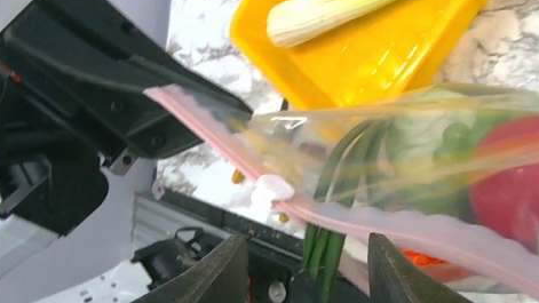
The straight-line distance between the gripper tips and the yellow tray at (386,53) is 14.8 inches.
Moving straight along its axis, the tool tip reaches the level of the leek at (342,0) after 14.6 inches.
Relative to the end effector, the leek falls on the right.
